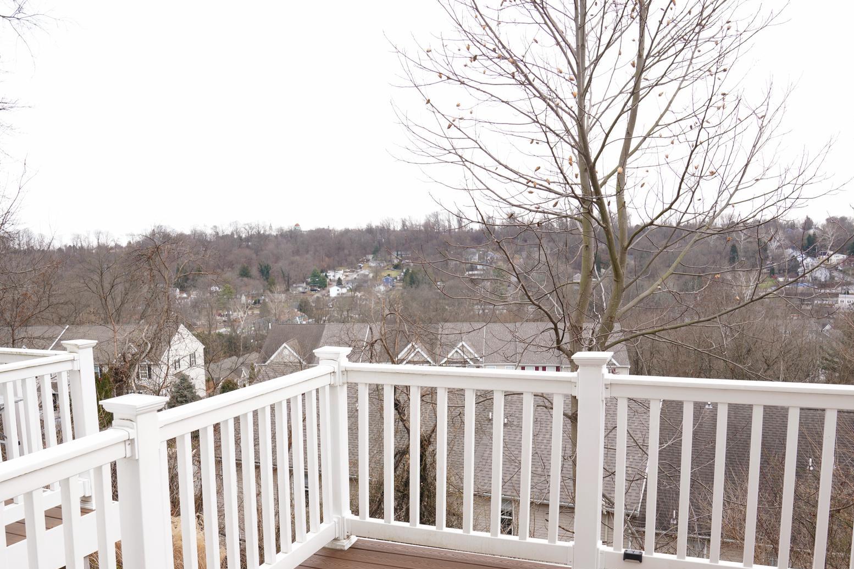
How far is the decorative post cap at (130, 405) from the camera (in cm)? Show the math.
Opposite edges: (105, 410), (167, 398)
Actual size ~ 20.3 cm
Apparent size = sqrt((167 - 105)**2 + (410 - 398)**2) = 63 px
Focal length ~ 750 px
Distance from the camera = focal length * actual size / apparent size = 750 * 20.3 / 63 = 241.7 cm
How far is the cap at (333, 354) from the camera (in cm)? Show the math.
Opposite edges: (313, 353), (352, 350)
Actual size ~ 19.1 cm
Apparent size = sqrt((352 - 313)**2 + (353 - 350)**2) = 39 px
Distance from the camera = focal length * actual size / apparent size = 750 * 19.1 / 39 = 367.3 cm
